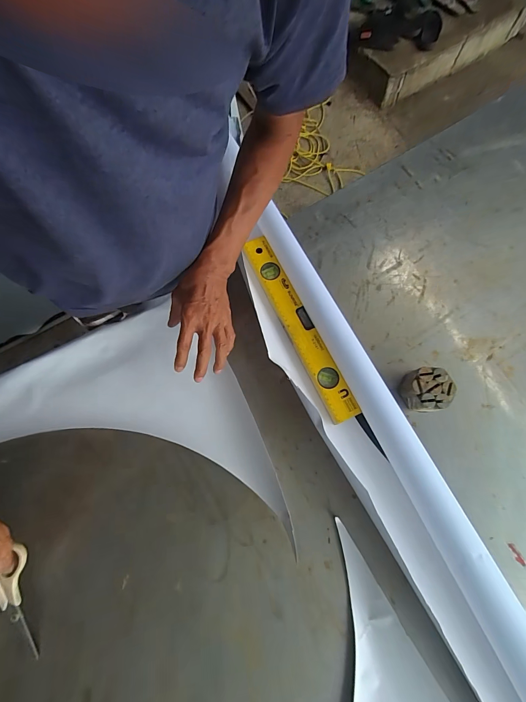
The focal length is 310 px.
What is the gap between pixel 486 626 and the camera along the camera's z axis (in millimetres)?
447

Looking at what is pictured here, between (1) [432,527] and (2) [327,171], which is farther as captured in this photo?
(2) [327,171]

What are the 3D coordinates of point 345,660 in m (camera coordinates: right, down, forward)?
(0.120, 0.451, 0.455)

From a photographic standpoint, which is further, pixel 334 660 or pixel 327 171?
pixel 327 171

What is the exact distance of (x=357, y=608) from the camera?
47.2 centimetres

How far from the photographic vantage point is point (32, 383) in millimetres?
561

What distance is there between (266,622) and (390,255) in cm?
67.6

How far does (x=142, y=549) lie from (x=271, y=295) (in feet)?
1.57

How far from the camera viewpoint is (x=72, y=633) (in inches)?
18.13

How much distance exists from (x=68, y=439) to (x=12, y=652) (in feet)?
0.97

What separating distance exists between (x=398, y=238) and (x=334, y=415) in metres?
0.40

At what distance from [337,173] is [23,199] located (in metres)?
1.67

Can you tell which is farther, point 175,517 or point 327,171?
point 327,171

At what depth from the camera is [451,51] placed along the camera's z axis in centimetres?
164.2

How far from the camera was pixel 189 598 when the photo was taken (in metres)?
0.47

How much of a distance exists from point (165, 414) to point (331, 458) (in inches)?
11.64

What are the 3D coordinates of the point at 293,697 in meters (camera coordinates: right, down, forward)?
(0.043, 0.491, 0.443)

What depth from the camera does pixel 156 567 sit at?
19.16 inches

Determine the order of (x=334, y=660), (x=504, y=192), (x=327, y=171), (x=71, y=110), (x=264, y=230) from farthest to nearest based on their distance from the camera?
(x=327, y=171), (x=504, y=192), (x=264, y=230), (x=334, y=660), (x=71, y=110)

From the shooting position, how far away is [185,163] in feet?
0.93

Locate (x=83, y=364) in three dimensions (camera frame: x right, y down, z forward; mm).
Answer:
(-324, 24, 564)

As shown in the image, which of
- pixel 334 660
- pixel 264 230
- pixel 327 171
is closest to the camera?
pixel 334 660

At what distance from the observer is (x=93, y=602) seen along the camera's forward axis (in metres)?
0.47
